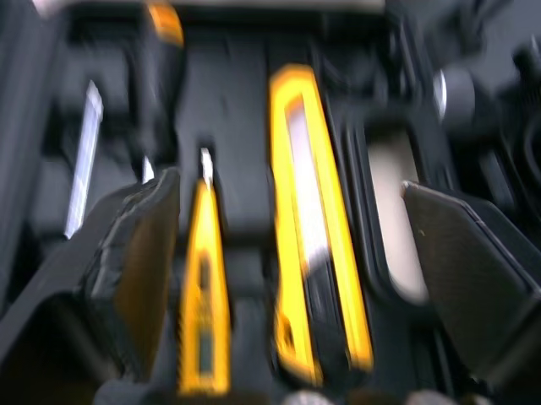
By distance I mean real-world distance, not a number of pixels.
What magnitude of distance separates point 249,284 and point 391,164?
78 mm

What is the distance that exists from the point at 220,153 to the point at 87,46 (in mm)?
81

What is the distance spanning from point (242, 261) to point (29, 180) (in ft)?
0.29

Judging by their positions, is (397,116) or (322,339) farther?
(397,116)

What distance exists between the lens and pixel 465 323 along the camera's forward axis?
0.239 feet

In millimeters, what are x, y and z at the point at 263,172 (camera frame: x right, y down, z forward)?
(-3, -12, 138)

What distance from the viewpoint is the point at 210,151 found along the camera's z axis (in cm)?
13.9

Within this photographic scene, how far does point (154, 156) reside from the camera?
0.14 m

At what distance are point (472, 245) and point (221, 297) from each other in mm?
70

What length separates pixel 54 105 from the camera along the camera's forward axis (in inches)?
5.47

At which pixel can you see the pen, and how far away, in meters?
[204, 279], 0.104 meters

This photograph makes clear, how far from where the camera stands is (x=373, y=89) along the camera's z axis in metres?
0.16

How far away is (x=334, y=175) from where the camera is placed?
130 millimetres

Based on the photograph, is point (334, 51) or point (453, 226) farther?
point (334, 51)

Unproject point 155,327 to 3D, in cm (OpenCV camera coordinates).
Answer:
(-2.7, 3.0, 7.7)

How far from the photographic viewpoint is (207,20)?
0.16 metres

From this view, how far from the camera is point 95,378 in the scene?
0.06 metres
